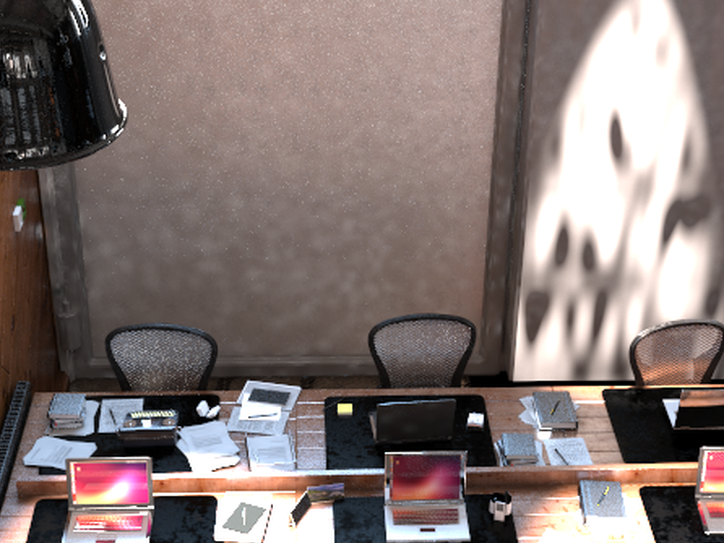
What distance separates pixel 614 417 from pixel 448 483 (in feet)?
3.93

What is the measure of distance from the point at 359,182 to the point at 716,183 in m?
2.08

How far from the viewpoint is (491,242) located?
8705 millimetres

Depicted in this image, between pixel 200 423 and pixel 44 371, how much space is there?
1.54m

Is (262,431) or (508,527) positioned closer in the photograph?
(508,527)

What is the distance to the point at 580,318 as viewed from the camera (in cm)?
866

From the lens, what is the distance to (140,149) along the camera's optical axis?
8.39 meters

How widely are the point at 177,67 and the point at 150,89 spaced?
0.21 metres

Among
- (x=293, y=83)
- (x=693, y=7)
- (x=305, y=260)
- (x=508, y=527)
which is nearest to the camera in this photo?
(x=508, y=527)

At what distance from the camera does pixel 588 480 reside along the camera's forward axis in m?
6.96

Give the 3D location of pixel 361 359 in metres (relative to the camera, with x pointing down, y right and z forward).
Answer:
(0.56, 0.00, 9.11)

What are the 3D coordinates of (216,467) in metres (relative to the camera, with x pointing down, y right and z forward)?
(0.96, -0.71, 7.04)

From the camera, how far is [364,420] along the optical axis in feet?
24.3

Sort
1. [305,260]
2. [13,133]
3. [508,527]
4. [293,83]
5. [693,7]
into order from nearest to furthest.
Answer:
[13,133]
[508,527]
[693,7]
[293,83]
[305,260]

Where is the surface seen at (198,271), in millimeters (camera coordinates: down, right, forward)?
(2, -986, 8789)

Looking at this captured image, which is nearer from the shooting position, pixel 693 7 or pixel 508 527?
pixel 508 527

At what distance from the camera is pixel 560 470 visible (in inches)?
273

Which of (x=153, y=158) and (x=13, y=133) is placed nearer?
(x=13, y=133)

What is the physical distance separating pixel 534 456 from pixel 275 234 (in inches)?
95.0

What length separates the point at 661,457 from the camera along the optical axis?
7158mm

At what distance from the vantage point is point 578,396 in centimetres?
765

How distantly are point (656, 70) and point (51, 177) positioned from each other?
348 cm

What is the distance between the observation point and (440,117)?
329 inches
